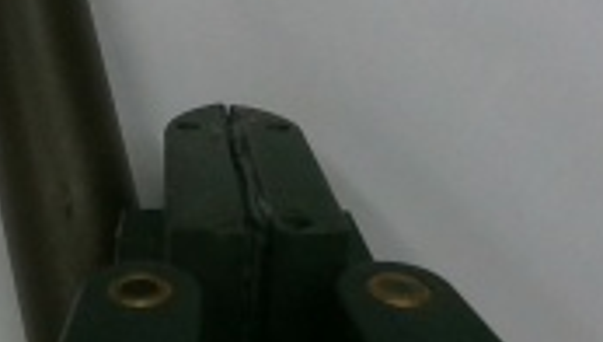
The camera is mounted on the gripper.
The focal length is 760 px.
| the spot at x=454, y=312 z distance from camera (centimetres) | 7.1 |
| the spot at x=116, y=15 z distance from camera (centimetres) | 11.9 |
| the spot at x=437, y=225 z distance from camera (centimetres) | 12.8 |
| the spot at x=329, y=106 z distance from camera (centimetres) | 12.6 |
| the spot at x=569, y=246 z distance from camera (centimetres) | 13.3 |
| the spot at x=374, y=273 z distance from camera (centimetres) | 7.5 |
